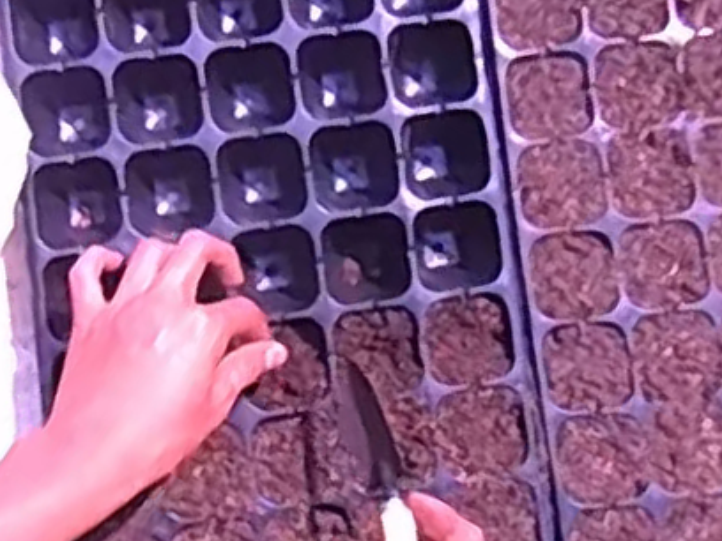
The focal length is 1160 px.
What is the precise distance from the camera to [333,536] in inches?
25.57

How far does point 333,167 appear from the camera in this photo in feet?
2.248

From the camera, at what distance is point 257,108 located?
2.264ft

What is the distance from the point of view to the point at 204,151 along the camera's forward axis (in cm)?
64.4

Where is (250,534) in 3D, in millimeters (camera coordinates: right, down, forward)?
(-63, 145, 643)

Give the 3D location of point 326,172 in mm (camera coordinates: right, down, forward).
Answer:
(-22, -59, 683)

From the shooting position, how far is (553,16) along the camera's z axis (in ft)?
2.215

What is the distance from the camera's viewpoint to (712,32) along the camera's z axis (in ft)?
2.245

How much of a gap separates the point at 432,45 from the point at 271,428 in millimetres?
248

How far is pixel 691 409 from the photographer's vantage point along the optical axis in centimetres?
67.1

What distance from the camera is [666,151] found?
26.71 inches

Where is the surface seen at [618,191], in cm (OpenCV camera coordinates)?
(14.5, -4.6, 67.6)

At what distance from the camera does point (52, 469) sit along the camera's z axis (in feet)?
1.651
